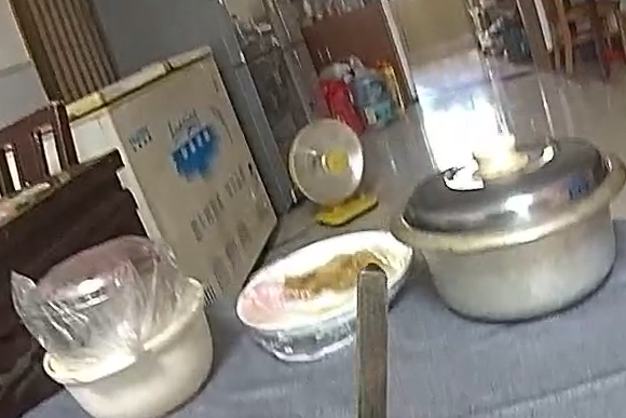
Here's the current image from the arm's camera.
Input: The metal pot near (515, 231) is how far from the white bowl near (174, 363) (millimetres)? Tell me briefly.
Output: Just about 330 millimeters.
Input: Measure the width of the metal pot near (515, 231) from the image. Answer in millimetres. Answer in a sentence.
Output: It's about 191 millimeters across.
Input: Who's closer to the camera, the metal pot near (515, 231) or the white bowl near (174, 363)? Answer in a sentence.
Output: It's the metal pot.
